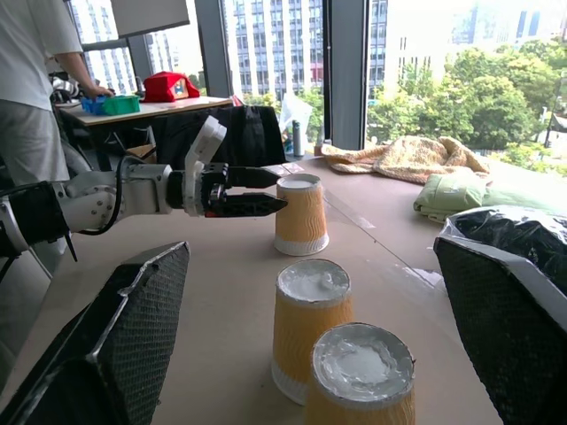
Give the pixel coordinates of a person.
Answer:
(34, 81)

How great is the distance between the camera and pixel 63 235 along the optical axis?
379 mm

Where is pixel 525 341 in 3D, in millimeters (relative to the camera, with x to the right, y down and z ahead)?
(46, 24, 65)

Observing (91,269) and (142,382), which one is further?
(91,269)

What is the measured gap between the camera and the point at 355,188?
61.5cm

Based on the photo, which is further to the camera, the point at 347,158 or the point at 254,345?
the point at 347,158

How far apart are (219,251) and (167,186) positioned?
0.343ft

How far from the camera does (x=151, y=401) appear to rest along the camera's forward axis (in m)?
0.07

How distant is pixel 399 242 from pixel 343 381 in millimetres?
296

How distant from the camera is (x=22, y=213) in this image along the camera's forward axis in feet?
1.15

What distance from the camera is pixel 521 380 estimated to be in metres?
0.07

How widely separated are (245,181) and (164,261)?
0.37m

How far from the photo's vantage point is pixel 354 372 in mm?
178

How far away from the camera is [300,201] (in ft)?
1.33

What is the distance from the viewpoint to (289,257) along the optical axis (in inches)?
16.73

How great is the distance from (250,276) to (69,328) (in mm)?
336

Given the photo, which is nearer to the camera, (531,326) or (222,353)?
(531,326)

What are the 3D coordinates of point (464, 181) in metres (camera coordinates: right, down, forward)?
(0.264, -0.049, 0.498)
